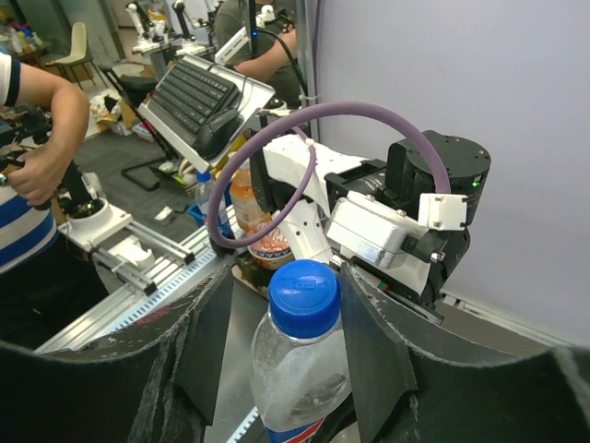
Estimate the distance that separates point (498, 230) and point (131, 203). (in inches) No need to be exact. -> 94 inches.
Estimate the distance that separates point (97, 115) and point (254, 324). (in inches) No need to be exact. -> 138 inches.
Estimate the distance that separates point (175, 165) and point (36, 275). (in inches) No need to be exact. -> 74 inches.
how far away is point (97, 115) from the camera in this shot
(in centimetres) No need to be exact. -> 345 centimetres.
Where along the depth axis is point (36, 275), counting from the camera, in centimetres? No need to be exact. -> 90 centimetres.
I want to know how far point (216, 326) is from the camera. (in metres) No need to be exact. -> 0.11 metres.
